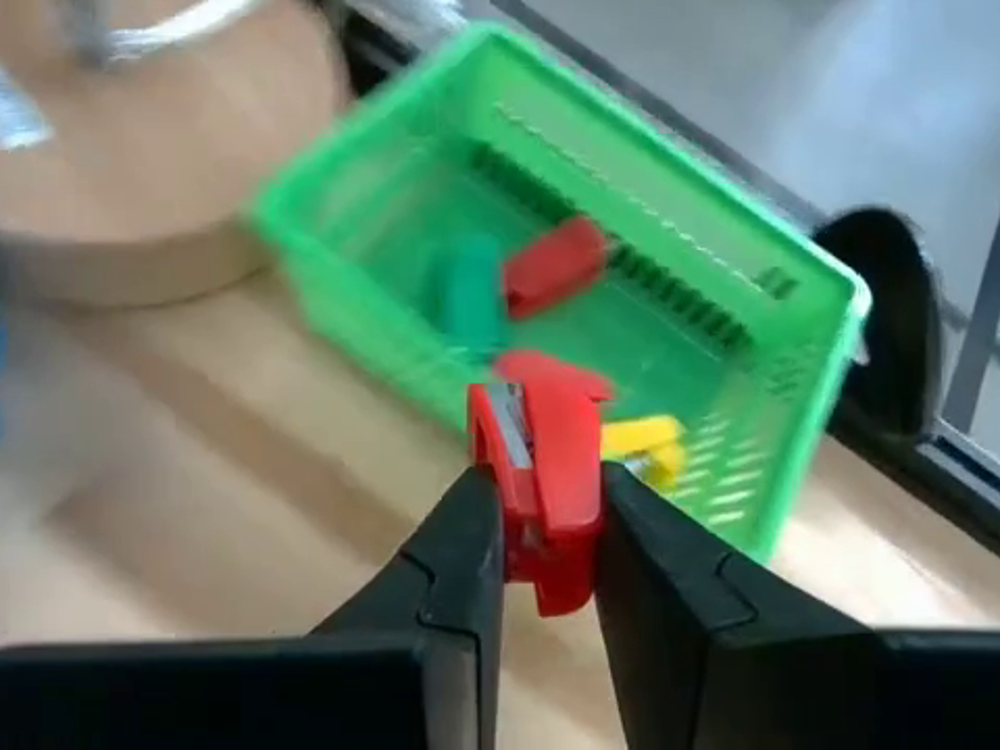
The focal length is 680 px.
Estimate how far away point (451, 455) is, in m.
0.208
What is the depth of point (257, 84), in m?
0.209
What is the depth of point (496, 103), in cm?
22.9
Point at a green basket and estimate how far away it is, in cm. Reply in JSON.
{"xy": [486, 148], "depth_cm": 24.4}
